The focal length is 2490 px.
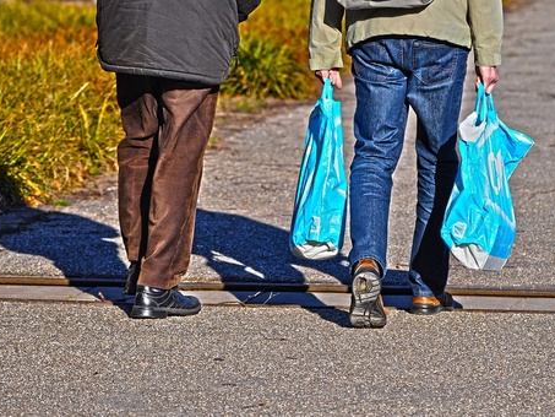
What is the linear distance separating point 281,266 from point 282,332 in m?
2.20

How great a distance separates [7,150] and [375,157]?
6.07 meters

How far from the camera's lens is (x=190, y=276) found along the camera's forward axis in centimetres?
1172

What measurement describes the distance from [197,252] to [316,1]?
3.00m

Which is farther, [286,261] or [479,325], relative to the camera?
[286,261]

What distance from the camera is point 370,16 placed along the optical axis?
957 centimetres

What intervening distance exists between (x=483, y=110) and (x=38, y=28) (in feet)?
58.0

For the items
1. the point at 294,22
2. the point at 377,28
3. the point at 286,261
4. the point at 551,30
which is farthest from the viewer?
the point at 551,30

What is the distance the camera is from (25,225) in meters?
13.8

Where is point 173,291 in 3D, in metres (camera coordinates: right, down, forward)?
(-0.43, 0.34, 10.34)

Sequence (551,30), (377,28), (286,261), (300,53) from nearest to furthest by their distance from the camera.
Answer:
1. (377,28)
2. (286,261)
3. (300,53)
4. (551,30)

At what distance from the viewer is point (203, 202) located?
49.0ft

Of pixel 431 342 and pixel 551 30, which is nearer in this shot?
pixel 431 342

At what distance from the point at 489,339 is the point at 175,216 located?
4.72 feet

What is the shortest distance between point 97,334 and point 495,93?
582 inches

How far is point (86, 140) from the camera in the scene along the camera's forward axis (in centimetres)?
1713

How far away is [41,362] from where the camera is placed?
908 centimetres

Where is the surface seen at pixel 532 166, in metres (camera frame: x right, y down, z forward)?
(1.78, -0.30, 17.38)

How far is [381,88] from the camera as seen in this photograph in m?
9.70

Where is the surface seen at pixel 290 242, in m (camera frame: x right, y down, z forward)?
(0.05, 0.14, 9.98)

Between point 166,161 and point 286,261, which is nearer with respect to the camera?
point 166,161

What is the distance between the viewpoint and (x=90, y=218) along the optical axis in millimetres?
14117

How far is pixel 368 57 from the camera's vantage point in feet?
31.8
